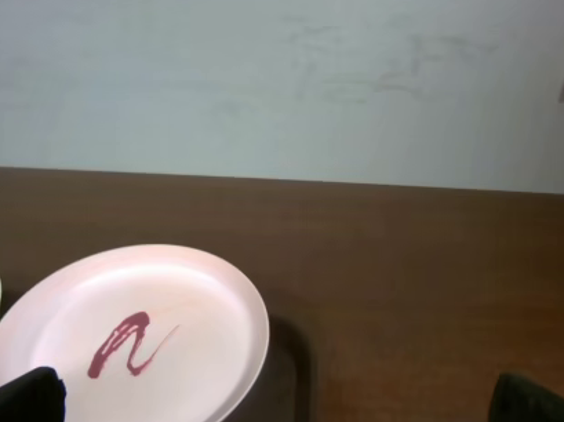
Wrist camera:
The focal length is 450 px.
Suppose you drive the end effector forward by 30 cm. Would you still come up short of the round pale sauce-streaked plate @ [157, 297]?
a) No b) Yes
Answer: a)
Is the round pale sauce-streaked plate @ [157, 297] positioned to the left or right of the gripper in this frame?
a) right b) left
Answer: b)
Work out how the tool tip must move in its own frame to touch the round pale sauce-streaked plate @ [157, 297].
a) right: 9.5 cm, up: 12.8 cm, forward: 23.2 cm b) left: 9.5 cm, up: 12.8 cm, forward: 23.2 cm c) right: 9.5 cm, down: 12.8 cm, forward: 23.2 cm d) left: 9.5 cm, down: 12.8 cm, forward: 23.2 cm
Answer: d)
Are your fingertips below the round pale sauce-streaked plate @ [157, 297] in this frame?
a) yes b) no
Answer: a)
